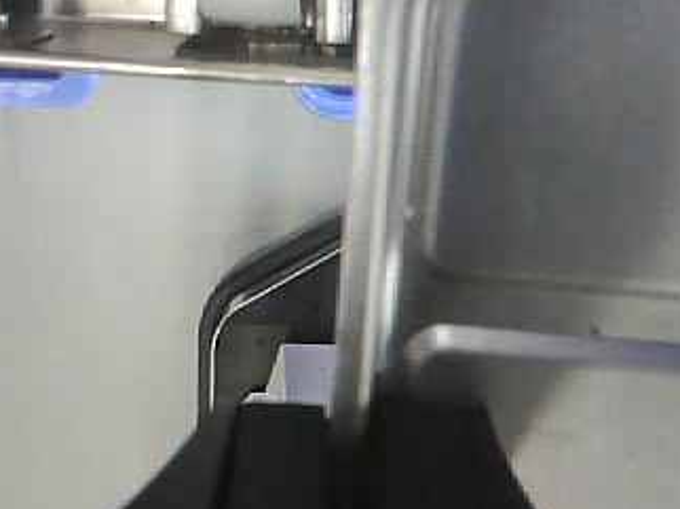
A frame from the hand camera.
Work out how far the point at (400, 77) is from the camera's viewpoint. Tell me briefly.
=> The depth at the point at (400, 77) is 0.111 meters.
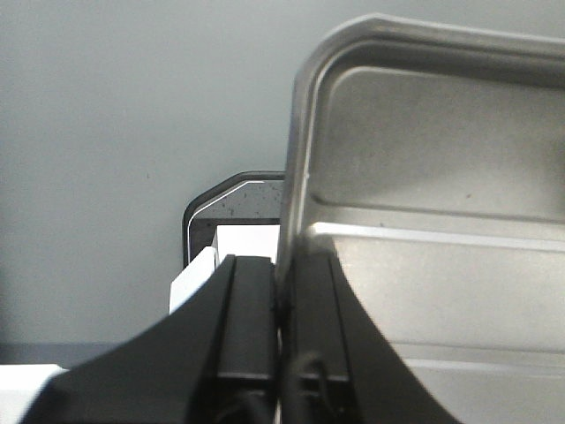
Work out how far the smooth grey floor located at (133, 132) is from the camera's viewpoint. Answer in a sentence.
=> The depth at the smooth grey floor located at (133, 132) is 0.899 meters.
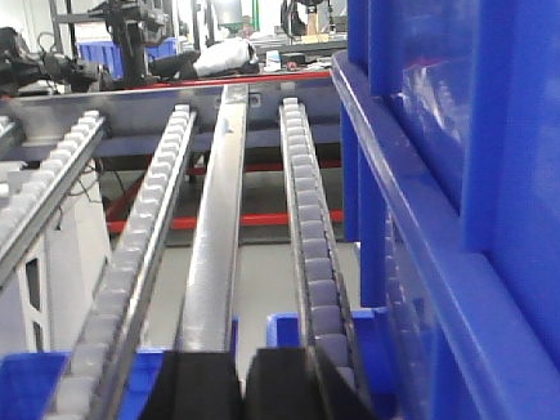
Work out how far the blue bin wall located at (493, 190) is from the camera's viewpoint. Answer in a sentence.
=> The depth at the blue bin wall located at (493, 190) is 0.201 meters.
